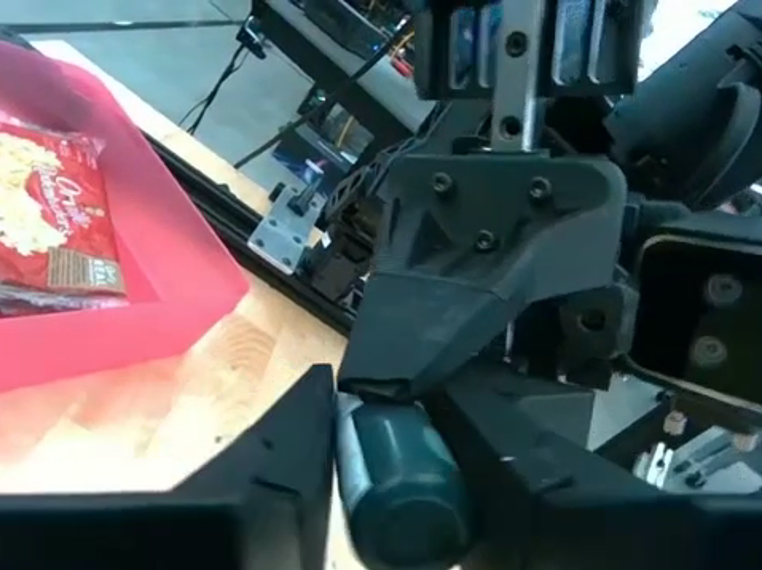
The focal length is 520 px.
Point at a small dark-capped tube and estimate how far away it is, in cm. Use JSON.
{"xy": [400, 480], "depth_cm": 7.3}
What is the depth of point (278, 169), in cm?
296.7
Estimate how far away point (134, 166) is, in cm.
38.5
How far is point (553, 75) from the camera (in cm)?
13.5
